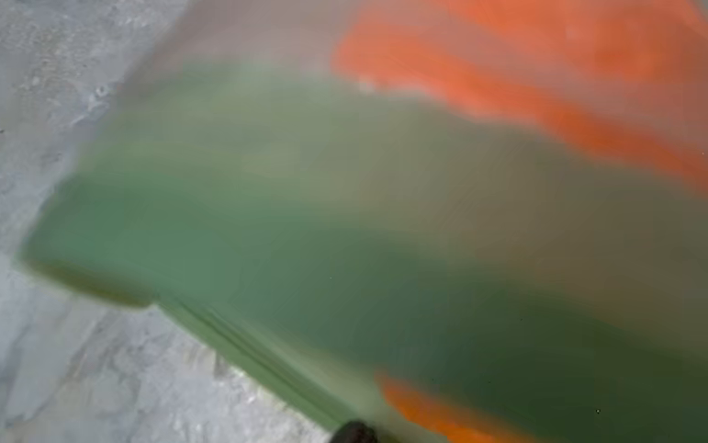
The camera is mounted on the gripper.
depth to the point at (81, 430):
6 inches
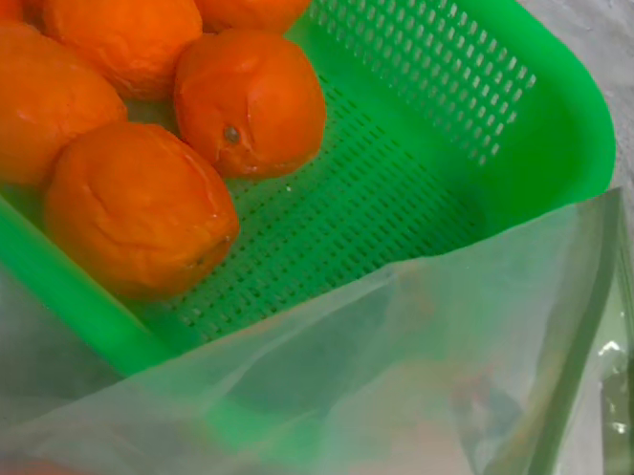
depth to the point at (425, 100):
16 inches
